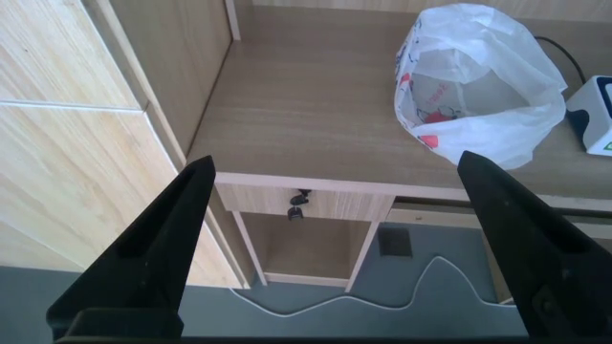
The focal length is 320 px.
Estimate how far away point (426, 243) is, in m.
1.15
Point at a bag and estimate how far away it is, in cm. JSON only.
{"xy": [479, 86], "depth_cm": 56.0}
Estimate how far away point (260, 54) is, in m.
0.61
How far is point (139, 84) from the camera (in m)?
0.35
